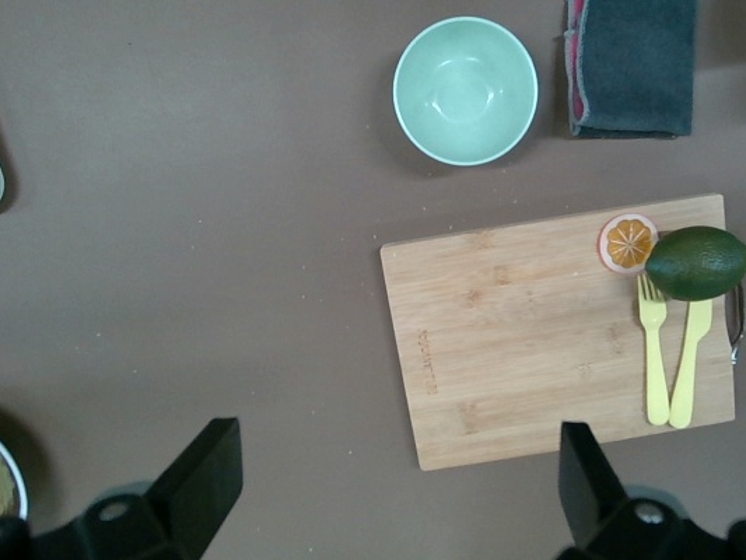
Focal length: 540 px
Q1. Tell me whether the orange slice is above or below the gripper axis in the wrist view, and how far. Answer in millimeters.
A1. Shift 21 mm up to line up.

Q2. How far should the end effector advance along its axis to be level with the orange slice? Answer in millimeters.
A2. The orange slice is 349 mm ahead.

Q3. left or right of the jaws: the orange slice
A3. For the orange slice, it's right.

